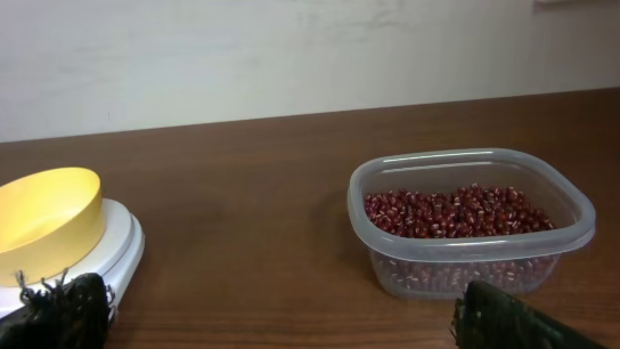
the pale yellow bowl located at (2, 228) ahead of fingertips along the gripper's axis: 0.207m
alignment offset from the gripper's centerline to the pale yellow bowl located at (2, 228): left 0.263m; down 0.126m
